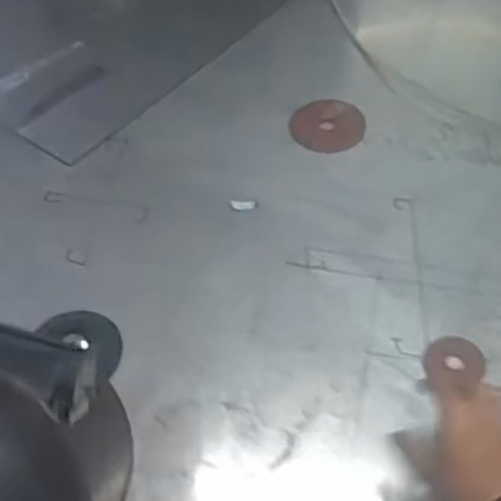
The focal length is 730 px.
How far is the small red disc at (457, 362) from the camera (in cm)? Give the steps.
Edges: (421, 362), (485, 362)
True size ~ 6.5 cm
Size in the image = 485 - 421 = 64 px
Depth = focal length * true size / size in the image = 730 * 6.5 / 64 = 74.1 cm
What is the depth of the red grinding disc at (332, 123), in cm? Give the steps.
Edges: (288, 126), (366, 126)
True size ~ 10.1 cm
Size in the image = 366 - 288 = 78 px
Depth = focal length * true size / size in the image = 730 * 10.1 / 78 = 94.5 cm
